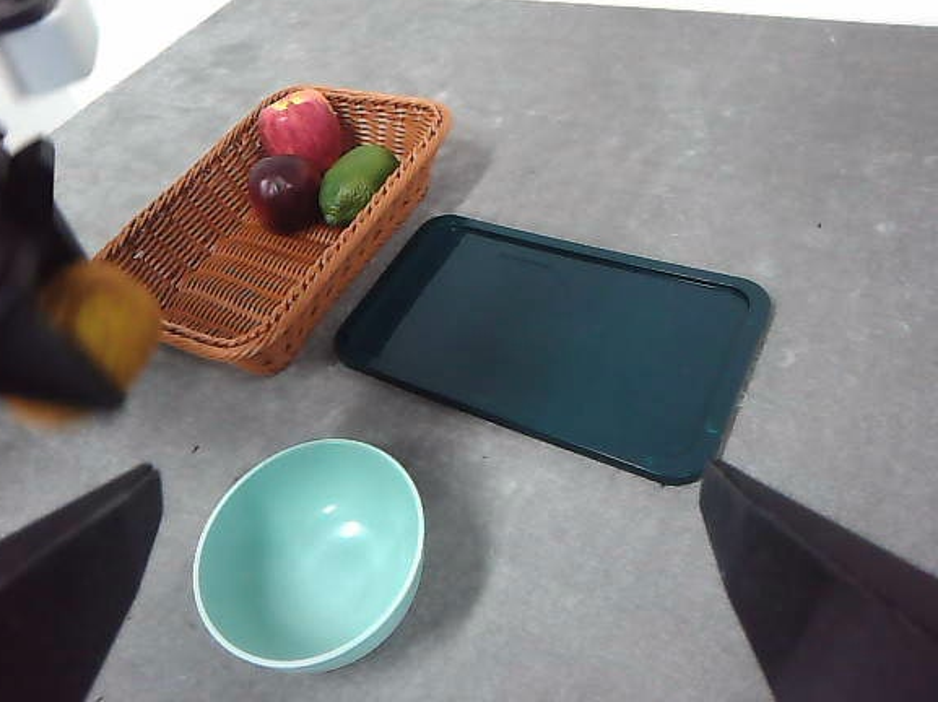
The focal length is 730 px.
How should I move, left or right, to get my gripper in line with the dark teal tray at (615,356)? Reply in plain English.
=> Aligning the TCP with the dark teal tray at (615,356) requires a shift to the right.
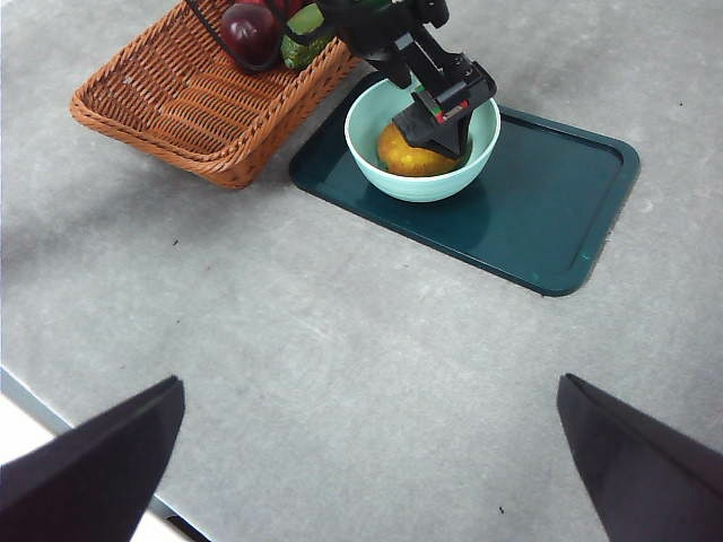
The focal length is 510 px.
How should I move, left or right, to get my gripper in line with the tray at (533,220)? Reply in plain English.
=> Aligning the TCP with the tray at (533,220) requires a shift to the right.
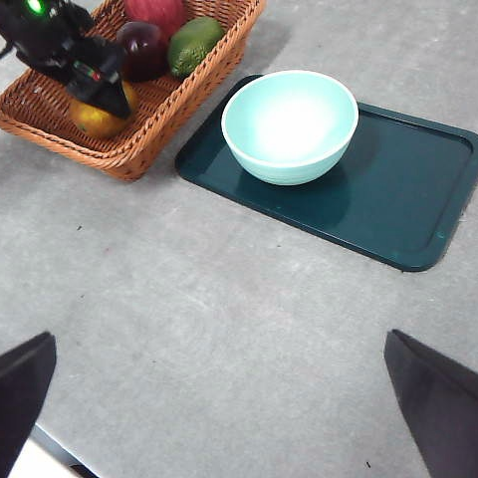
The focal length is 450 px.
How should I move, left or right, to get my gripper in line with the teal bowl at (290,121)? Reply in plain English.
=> Aligning the TCP with the teal bowl at (290,121) requires a shift to the right.
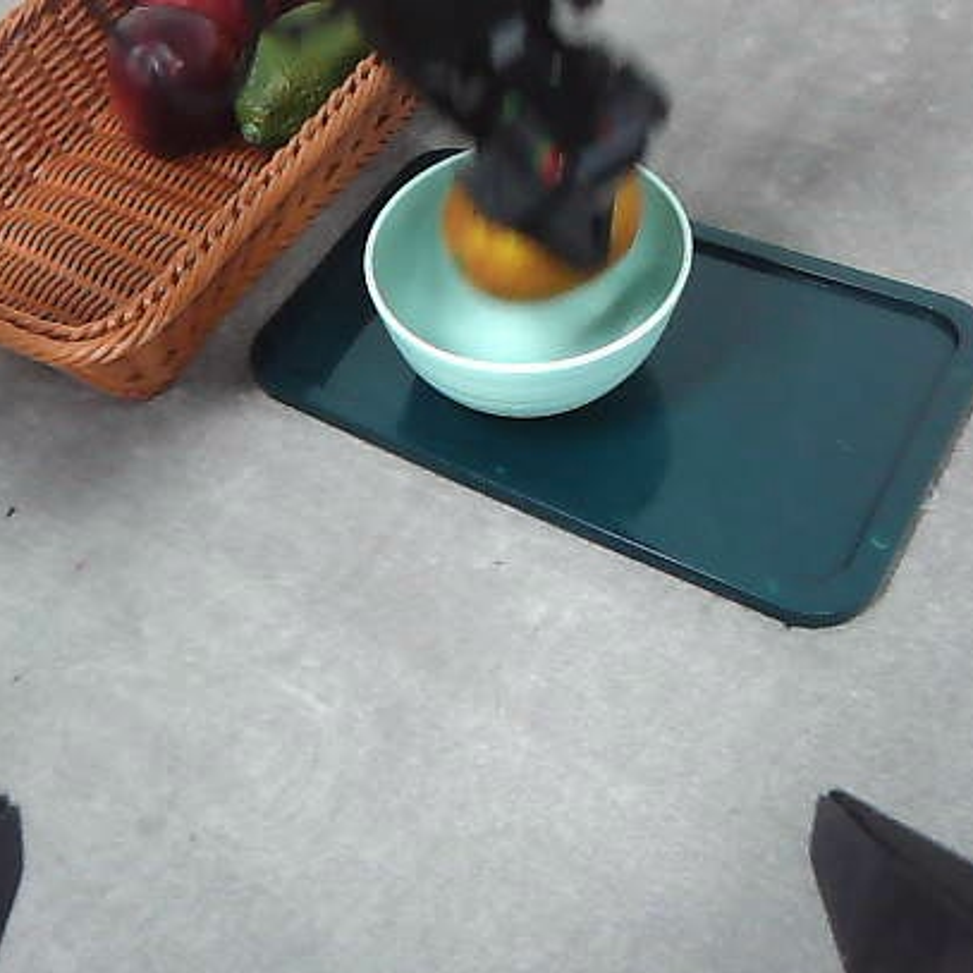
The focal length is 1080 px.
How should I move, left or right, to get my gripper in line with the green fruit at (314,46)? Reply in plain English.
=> Aligning the TCP with the green fruit at (314,46) requires a shift to the left.
